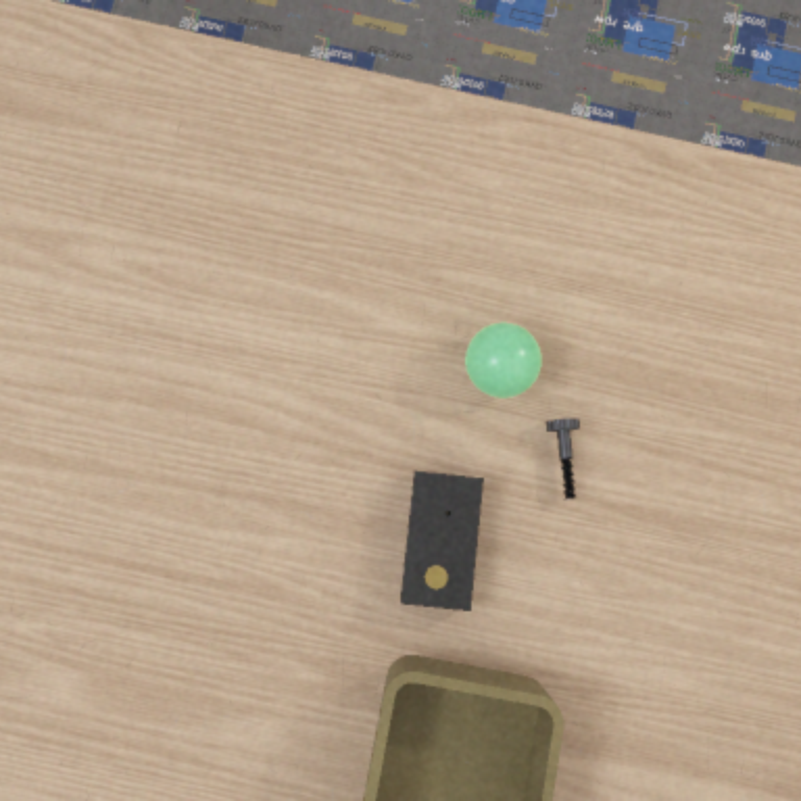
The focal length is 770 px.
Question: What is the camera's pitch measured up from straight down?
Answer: 8°

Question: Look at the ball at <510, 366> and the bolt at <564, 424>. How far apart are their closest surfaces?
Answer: 28 millimeters

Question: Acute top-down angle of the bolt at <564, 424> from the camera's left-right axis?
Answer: 86°

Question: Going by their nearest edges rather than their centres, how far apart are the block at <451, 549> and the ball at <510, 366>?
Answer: 58 millimeters

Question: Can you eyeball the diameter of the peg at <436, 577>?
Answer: 15 millimeters

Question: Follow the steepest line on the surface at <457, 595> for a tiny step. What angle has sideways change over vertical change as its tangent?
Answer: 89°

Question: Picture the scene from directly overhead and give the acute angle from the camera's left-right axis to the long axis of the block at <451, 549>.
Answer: 84°

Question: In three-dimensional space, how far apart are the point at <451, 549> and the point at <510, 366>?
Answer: 132 millimeters

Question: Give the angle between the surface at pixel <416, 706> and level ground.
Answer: 0°

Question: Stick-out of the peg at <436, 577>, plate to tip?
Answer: 7 millimeters

